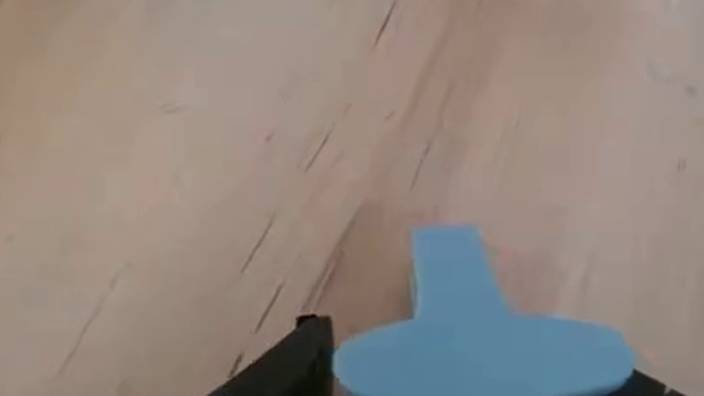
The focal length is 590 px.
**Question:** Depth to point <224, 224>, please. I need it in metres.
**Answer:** ~0.129 metres

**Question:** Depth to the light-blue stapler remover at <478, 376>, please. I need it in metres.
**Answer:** ~0.071 metres

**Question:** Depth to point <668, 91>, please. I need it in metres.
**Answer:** ~0.137 metres

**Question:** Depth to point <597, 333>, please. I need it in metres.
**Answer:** ~0.075 metres

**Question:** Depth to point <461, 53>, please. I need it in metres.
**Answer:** ~0.145 metres

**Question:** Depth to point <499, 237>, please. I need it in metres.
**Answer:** ~0.124 metres

